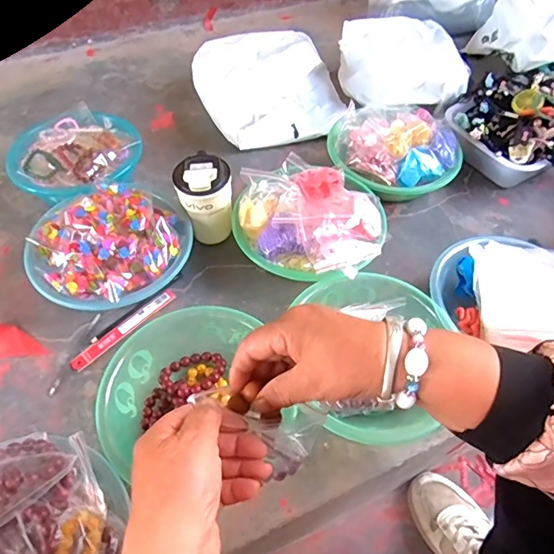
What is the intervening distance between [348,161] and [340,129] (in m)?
0.079

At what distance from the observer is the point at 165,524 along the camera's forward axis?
0.242 metres

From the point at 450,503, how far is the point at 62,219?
2.319 feet

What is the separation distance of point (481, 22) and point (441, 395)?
128.4cm

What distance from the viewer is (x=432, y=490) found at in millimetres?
698

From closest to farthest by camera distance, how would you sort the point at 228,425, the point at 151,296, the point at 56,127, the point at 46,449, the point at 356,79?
the point at 228,425 → the point at 46,449 → the point at 151,296 → the point at 56,127 → the point at 356,79

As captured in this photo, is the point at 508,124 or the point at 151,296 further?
the point at 508,124

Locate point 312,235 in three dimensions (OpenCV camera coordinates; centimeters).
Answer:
(5.2, -6.2, 68.0)

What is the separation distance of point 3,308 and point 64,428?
23.2cm

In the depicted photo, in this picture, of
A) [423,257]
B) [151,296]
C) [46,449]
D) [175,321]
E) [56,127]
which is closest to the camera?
[46,449]

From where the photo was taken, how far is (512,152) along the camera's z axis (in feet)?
2.741

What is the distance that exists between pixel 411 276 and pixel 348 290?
0.472ft

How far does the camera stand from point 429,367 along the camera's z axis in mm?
278

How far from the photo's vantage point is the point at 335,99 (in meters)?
1.021

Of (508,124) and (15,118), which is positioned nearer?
(508,124)

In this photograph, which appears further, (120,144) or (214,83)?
(214,83)

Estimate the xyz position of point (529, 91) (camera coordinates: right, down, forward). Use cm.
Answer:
(46.4, -34.2, 84.8)

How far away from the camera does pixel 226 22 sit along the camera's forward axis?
4.204ft

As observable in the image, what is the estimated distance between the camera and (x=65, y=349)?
2.184 ft

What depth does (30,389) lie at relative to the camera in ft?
2.073

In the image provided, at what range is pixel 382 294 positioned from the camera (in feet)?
2.212

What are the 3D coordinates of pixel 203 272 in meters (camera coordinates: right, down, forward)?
(-0.121, -0.007, 0.755)

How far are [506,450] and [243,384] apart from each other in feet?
0.594
